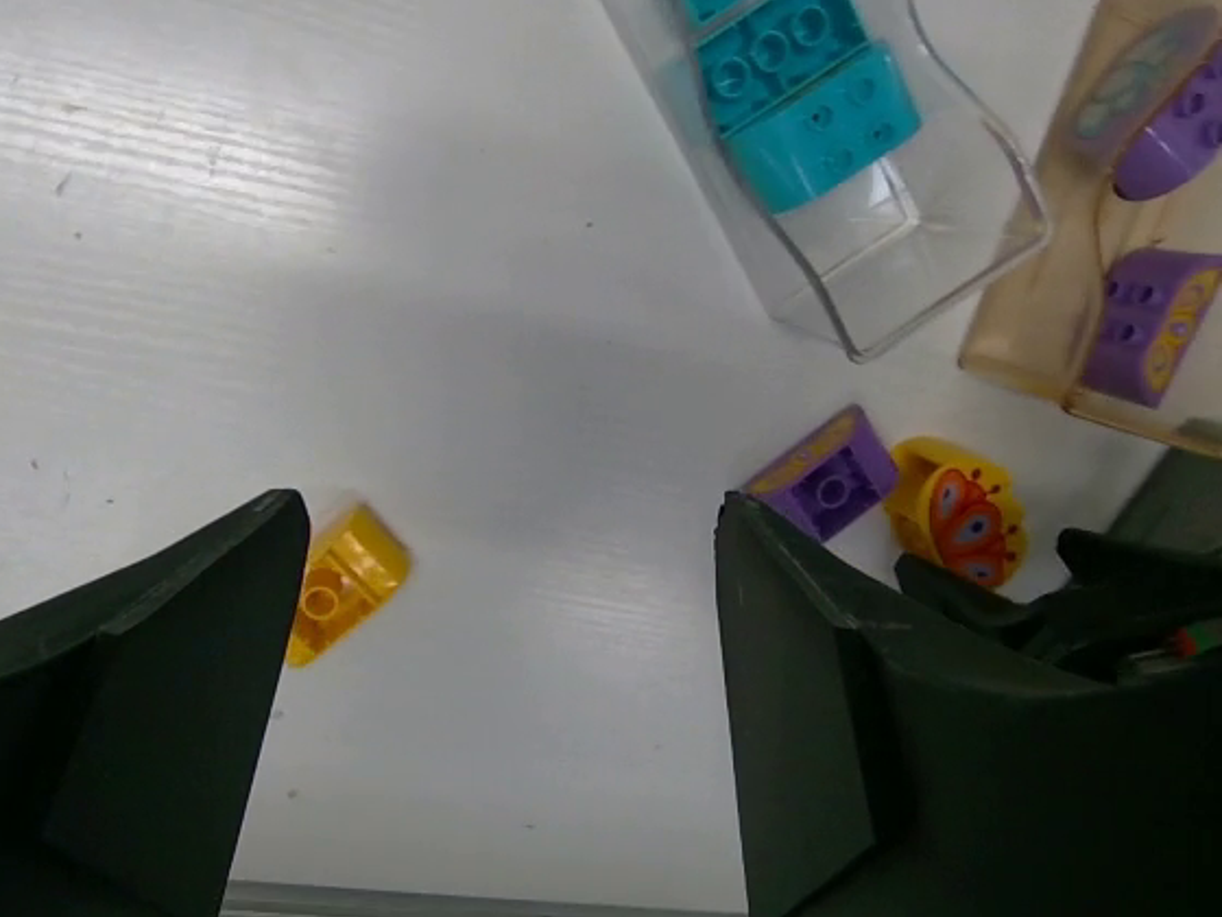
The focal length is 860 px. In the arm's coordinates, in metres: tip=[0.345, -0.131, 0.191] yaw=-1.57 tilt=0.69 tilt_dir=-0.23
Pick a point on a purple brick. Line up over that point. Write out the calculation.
Purple brick: at (836, 474)
Going straight down, the gripper lands at: (419, 362)
Gap right in the image ≈ 0.161 m
Gap up in the image ≈ -0.043 m
Image right, in the arm's axes = (cos(yaw), sin(yaw)) = (cos(-1.57), sin(-1.57)) = (0.001, -1.000)
Image up, in the arm's axes = (-sin(yaw), cos(yaw)) = (1.000, 0.001)
Move = gap right × image right + gap up × image up = 0.161 × (0.001, -1.000) + (-0.043) × (1.000, 0.001) = (-0.043, -0.161) m
Target = tip + move = (0.345, -0.131) + (-0.043, -0.161) = (0.302, -0.292) m
Distance to move = √((-0.043)² + (-0.161)²) = 0.167 m
Lined up before the move (within 0.02 m)? 0.167 ≥ 0.02, so no
